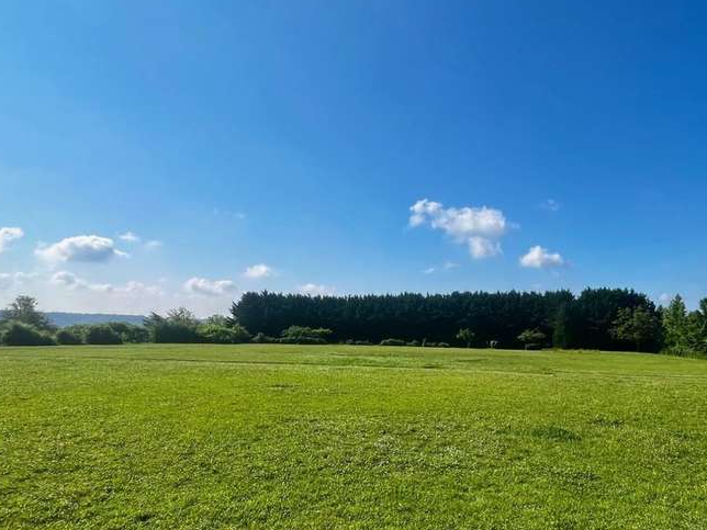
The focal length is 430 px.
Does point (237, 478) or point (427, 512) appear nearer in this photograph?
point (427, 512)

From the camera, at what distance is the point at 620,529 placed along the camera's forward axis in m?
4.06

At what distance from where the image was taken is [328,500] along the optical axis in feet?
17.2

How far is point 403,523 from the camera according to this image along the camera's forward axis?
4.58 meters

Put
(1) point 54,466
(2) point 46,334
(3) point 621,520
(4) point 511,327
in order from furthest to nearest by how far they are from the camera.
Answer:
(4) point 511,327 → (2) point 46,334 → (1) point 54,466 → (3) point 621,520

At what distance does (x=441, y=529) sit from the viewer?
4.41m

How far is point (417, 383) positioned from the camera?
13.3 meters

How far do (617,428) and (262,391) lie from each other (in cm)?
869

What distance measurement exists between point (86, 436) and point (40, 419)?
1.56 meters

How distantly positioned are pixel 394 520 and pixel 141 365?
636 inches

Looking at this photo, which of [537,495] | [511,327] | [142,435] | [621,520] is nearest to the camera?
[621,520]

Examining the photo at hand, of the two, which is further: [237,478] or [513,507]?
[237,478]

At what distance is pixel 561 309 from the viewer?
209 ft

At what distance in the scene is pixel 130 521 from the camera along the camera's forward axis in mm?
4913

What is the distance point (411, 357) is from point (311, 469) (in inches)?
841

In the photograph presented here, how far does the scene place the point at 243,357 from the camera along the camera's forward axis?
85.5 ft

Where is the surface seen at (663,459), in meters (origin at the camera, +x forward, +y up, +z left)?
(5.89, -3.23, -5.12)

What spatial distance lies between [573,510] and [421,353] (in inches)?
1058

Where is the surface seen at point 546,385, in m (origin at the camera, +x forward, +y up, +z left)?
(12.59, -3.99, -6.29)

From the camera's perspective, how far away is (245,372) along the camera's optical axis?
15857mm

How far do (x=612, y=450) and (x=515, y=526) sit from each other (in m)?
3.37

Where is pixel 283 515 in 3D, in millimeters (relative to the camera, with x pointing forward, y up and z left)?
(4909, -3002, 790)

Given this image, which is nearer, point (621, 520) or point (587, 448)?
point (621, 520)
